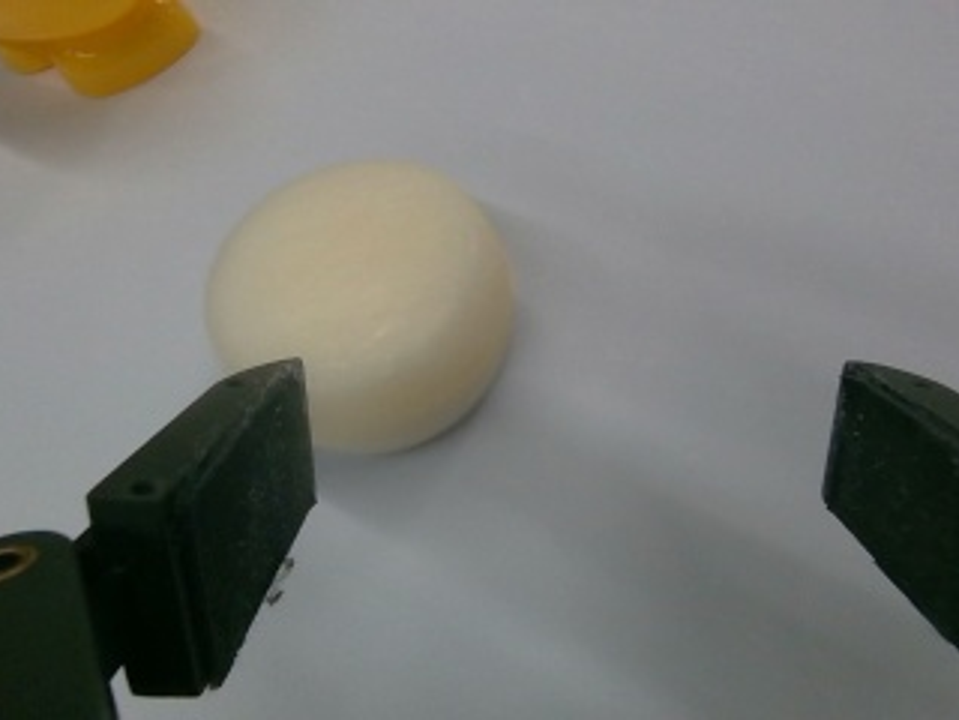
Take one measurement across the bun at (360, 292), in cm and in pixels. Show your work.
Physical size ≈ 6.7 cm
Endpoints: (256, 207), (484, 393)
Size in the image = sqrt((484 - 256)^2 + (393 - 207)^2) = 294 px
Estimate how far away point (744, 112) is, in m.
0.183
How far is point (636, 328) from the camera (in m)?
0.155
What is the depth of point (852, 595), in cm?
12.1
